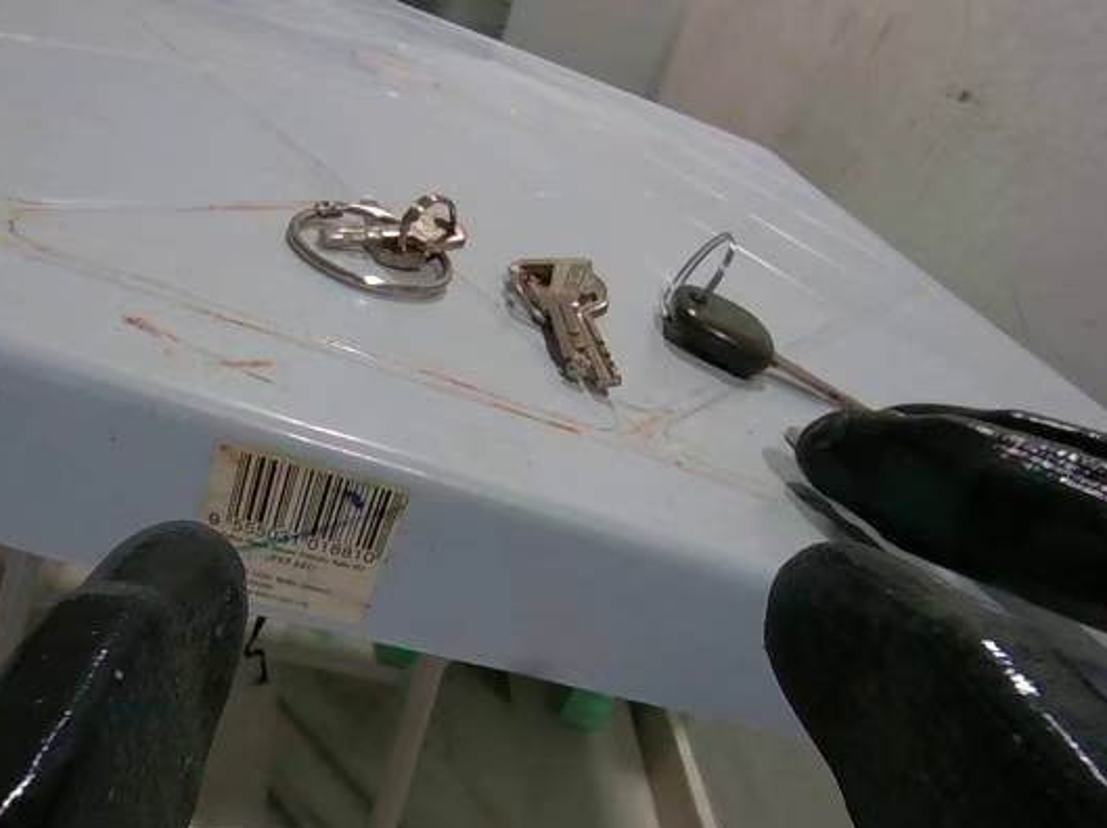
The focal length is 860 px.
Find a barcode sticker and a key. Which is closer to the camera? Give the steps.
Barcode sticker: at (310, 527), depth ≈ 15.9 cm
Key: at (561, 291), depth ≈ 23.4 cm
Comparison: 15.9 < 23.4
Answer: barcode sticker
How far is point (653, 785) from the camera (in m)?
1.081
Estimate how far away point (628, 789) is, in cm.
107.9
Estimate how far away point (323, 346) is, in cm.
17.8
